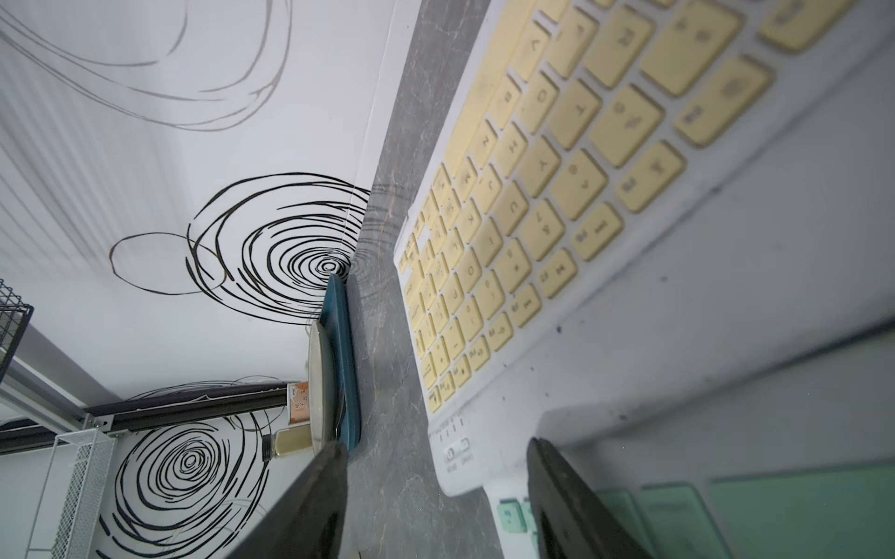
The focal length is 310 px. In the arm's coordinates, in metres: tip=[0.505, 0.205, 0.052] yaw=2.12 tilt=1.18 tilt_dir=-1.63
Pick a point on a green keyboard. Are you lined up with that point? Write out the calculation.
Green keyboard: at (756, 513)
Spot straight below the gripper: (527, 438)
Error right in the image ≈ 0.059 m
Error up in the image ≈ 0.007 m, after correcting for the viewing angle (in raw pixels, the point is below the landing spot)
Image right, in the arm's axes = (cos(yaw), sin(yaw)) = (cos(2.12), sin(2.12)) = (-0.522, 0.853)
Image up, in the arm's axes = (-sin(yaw), cos(yaw)) = (-0.853, -0.522)
Move = error right * image right + error up * image up = 0.059 * (-0.522, 0.853) + 0.007 * (-0.853, -0.522) = (-0.037, 0.047) m
Goal = tip + move = (0.505, 0.205) + (-0.037, 0.047) = (0.468, 0.252) m
Length of the move = sqrt((-0.037)^2 + 0.047^2) = 0.060 m
Lined up (within 0.02 m)? 0.060 >= 0.02, so no
